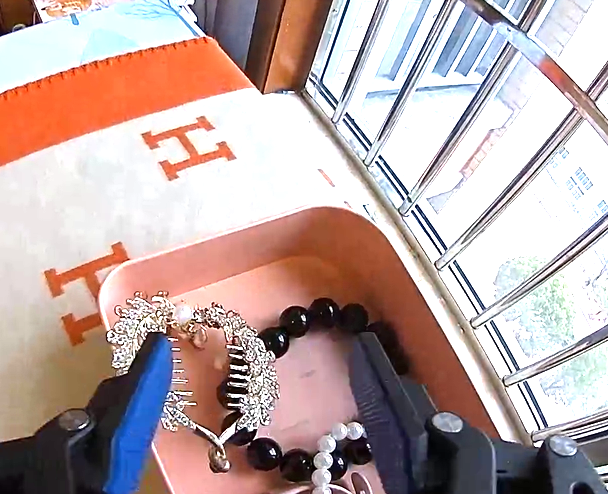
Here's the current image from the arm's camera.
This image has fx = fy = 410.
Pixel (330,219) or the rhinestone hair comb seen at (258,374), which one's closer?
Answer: rhinestone hair comb seen at (258,374)
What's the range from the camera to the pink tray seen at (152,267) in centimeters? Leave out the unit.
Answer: 15.8
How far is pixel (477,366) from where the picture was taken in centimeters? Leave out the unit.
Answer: 63.0
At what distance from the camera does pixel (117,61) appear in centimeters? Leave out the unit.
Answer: 27.2
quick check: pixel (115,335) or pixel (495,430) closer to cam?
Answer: pixel (115,335)
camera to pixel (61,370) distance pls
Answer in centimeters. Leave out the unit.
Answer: 16.0
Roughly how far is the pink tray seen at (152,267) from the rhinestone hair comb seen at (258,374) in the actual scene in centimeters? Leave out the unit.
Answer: 6.2
